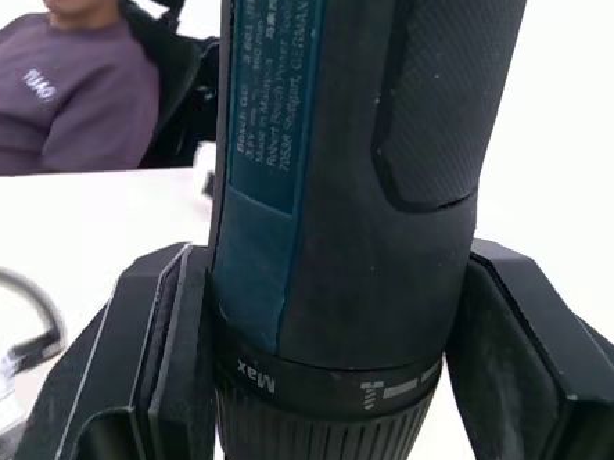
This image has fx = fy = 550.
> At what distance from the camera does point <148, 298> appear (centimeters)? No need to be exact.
roughly 7 cm
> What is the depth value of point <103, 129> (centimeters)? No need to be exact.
roughly 91 cm
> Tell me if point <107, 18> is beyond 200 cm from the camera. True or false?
false
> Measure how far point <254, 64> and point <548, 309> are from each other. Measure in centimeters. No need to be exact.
roughly 5 cm
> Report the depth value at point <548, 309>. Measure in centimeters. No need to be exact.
roughly 7 cm
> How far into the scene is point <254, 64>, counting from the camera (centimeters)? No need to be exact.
roughly 6 cm
